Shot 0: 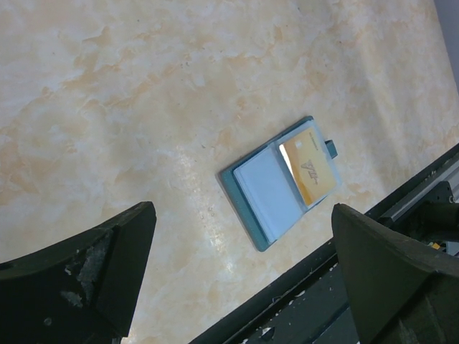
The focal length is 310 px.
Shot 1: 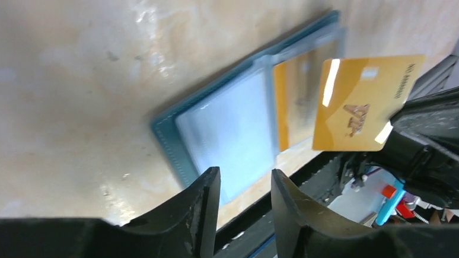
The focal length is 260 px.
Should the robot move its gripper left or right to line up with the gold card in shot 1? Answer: right
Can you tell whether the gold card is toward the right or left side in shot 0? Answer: right
